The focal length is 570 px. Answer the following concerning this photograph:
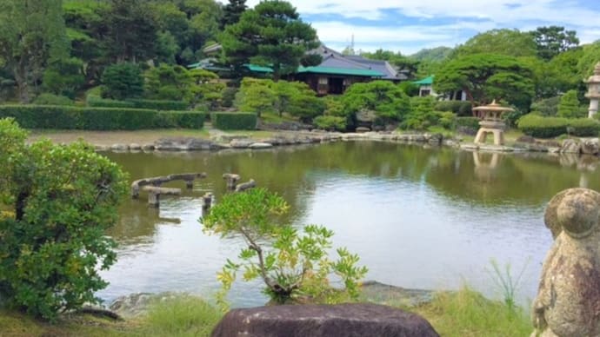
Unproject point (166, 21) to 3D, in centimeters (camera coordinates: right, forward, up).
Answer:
(-969, 4122, 1070)

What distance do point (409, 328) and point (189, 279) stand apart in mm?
4955

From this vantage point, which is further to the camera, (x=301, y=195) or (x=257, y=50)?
(x=257, y=50)

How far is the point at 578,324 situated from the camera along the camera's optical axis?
2854 mm

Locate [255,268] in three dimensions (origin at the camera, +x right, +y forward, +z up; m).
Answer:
(-0.38, 4.86, -0.86)

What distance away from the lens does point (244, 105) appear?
3019 centimetres

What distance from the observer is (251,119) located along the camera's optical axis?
95.9ft

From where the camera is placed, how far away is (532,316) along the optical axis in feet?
10.4

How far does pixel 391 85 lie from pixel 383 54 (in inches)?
1031

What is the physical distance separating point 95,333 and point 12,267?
0.76 meters

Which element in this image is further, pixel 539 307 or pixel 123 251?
pixel 123 251

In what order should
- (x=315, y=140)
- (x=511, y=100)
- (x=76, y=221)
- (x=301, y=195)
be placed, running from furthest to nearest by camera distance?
(x=511, y=100) → (x=315, y=140) → (x=301, y=195) → (x=76, y=221)

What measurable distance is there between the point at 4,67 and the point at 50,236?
27.8 meters

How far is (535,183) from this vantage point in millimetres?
17562

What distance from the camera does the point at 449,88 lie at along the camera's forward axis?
115 ft

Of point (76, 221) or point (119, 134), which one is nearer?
point (76, 221)

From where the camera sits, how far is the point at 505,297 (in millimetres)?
5480

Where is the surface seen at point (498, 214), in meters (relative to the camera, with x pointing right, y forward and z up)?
(4.47, 12.76, -1.03)

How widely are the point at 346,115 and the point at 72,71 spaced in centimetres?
1529

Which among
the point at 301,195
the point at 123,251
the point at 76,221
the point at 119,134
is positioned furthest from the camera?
the point at 119,134

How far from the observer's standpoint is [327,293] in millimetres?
5125

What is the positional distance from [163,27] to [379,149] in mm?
19077

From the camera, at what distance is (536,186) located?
17047 mm
